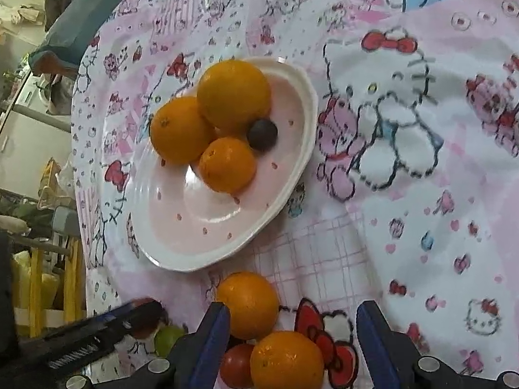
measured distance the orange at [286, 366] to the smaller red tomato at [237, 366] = 4 cm.
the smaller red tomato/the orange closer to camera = The orange.
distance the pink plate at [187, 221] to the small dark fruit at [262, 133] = 10 cm.
